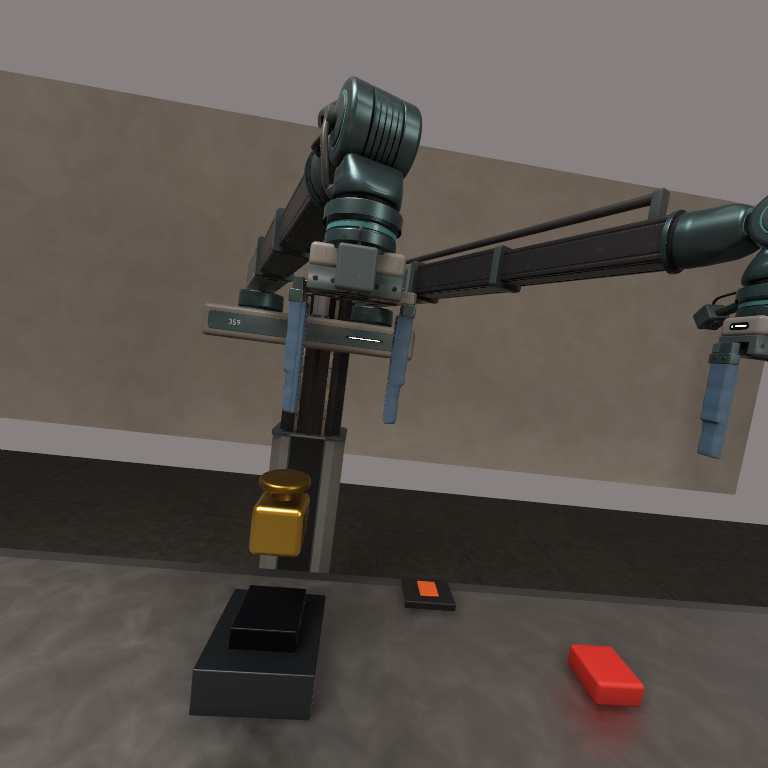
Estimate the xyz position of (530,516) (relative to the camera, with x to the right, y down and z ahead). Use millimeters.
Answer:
(1266, 1145, 3047)

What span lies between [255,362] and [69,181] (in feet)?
8.648

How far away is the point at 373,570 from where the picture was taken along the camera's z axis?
2010mm

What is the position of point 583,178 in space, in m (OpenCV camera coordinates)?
(2.293, -2.362, 4.053)

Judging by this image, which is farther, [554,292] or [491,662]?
[554,292]

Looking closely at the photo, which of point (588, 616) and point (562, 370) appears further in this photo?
point (562, 370)

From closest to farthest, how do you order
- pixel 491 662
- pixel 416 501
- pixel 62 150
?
pixel 491 662, pixel 416 501, pixel 62 150

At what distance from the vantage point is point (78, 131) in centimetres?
364.5

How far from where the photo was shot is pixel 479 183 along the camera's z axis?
3977 millimetres

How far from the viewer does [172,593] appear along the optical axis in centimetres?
50.7

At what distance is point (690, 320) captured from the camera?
14.132 ft

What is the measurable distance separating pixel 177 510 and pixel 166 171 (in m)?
3.510

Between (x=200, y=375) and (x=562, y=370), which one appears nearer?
(x=200, y=375)

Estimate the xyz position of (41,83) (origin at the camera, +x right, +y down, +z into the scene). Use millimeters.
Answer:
(-3477, -3051, 3580)

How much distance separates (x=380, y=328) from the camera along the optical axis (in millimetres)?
1009

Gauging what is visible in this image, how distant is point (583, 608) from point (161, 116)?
16.958 feet

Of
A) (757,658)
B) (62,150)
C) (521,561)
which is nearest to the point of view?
(757,658)

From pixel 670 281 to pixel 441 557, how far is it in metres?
4.356

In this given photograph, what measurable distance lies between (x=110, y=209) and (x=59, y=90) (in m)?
1.225

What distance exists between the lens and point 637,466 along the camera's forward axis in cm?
444.3

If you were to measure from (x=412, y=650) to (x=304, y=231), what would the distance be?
1.939ft

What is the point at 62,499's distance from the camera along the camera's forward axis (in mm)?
2339

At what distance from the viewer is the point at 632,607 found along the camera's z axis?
0.612 meters
